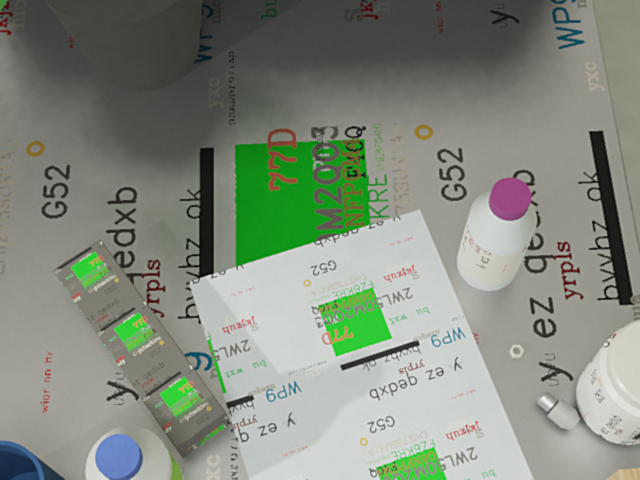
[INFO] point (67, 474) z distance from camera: 78.8 cm
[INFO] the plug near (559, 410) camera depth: 78.6 cm
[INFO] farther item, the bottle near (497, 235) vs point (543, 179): Point (543, 179)
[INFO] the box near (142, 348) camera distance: 79.1 cm
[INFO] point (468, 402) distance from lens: 80.8 cm
